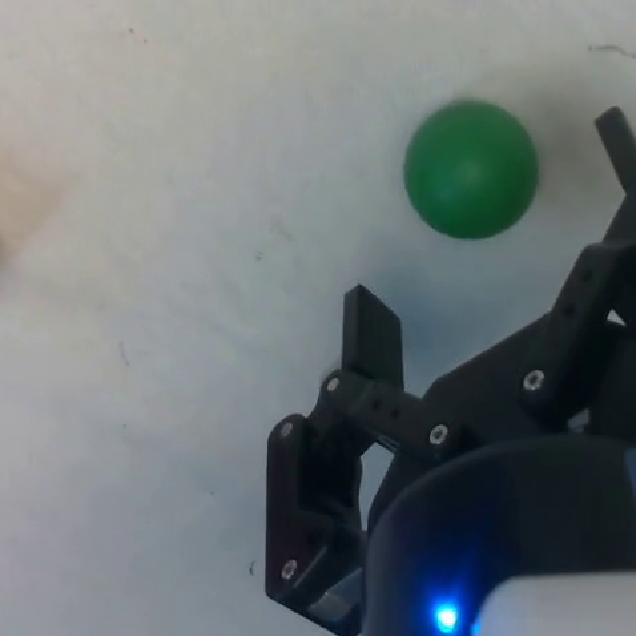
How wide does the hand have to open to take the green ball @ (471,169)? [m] About 0.043 meters.
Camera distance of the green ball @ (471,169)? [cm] About 24.9 centimeters.
